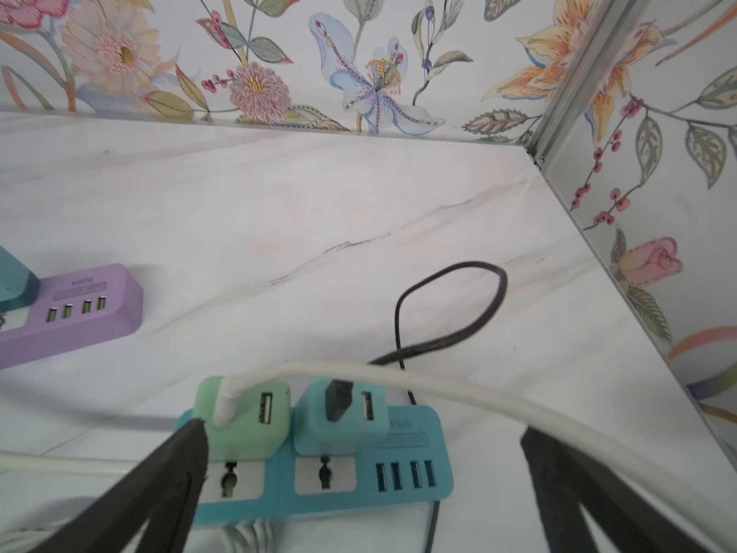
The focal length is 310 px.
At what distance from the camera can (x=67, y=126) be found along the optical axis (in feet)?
1.347

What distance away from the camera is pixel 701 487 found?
23.7 centimetres

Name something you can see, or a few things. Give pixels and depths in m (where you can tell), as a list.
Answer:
- green adapter [242, 427]
- teal adapter [341, 427]: 0.148 m
- blue power strip [403, 478]: 0.174 m

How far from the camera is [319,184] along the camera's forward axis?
0.395 metres

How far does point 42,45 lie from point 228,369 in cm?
50.5

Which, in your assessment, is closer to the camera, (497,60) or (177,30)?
(177,30)

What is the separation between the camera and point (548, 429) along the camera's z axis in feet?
0.272

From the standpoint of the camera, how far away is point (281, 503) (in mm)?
154

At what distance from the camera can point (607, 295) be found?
0.339 meters

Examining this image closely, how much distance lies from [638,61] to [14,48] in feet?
2.699

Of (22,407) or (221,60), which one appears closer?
(22,407)

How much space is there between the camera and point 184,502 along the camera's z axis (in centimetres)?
7.7

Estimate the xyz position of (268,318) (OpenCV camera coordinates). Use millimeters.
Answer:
(-90, 34, 273)

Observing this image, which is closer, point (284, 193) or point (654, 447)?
point (654, 447)

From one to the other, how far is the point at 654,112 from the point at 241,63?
1.762ft

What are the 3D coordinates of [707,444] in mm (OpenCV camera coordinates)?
(264, 122, 256)

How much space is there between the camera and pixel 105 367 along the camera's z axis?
0.226m

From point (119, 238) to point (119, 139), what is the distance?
0.193 metres
